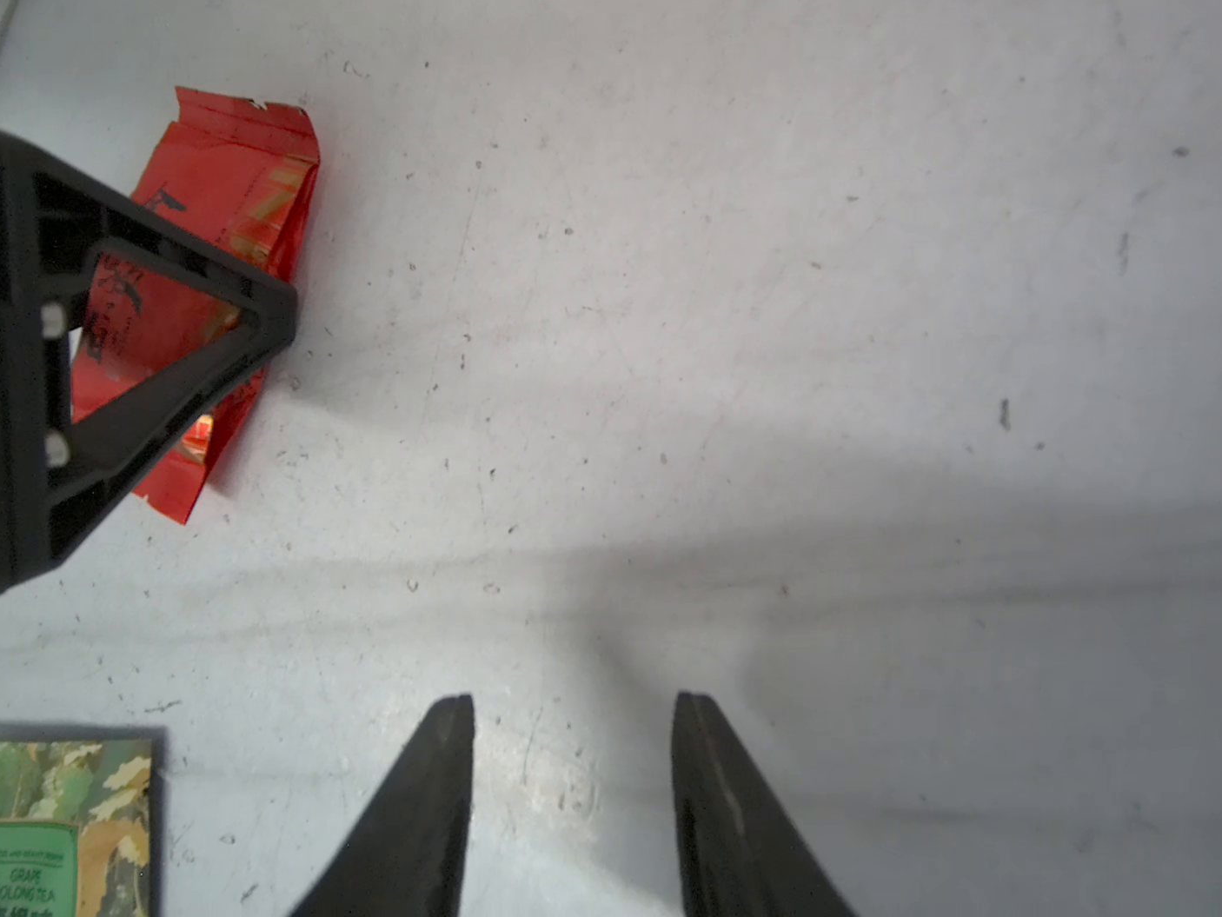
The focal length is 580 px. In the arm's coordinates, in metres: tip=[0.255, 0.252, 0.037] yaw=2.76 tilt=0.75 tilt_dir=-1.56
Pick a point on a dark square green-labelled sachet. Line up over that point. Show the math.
Dark square green-labelled sachet: at (41, 827)
Spot straight below the gripper: (615, 694)
Offset right in the picture ≈ -0.154 m
Offset up in the picture ≈ -0.043 m
Picture right, in the arm's axes = (cos(yaw), sin(yaw)) = (cos(2.76), sin(2.76)) = (-0.928, 0.372)
Picture up, in the arm's axes = (-sin(yaw), cos(yaw)) = (-0.372, -0.928)
Move = offset right × picture right + offset up × picture up = -0.154 × (-0.928, 0.372) + (-0.043) × (-0.372, -0.928) = (0.159, -0.017) m
Target = tip + move = (0.255, 0.252) + (0.159, -0.017) = (0.414, 0.235) m
Distance to move = √(0.159² + (-0.017)²) = 0.160 m
Lined up to begin with (within 0.02 m)? 0.160 ≥ 0.02, so no
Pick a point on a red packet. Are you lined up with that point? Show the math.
Red packet: at (226, 183)
Spot straight below the gripper: (615, 694)
Offset right in the picture ≈ -0.103 m
Offset up in the picture ≈ 0.115 m
Picture right, in the arm's axes = (cos(yaw), sin(yaw)) = (cos(2.76), sin(2.76)) = (-0.928, 0.372)
Picture up, in the arm's axes = (-sin(yaw), cos(yaw)) = (-0.372, -0.928)
Move = offset right × picture right + offset up × picture up = -0.103 × (-0.928, 0.372) + 0.115 × (-0.372, -0.928) = (0.053, -0.145) m
Target = tip + move = (0.255, 0.252) + (0.053, -0.145) = (0.308, 0.107) m
Distance to move = √(0.053² + (-0.145)²) = 0.154 m
Lined up (within 0.02 m)? 0.154 ≥ 0.02, so no
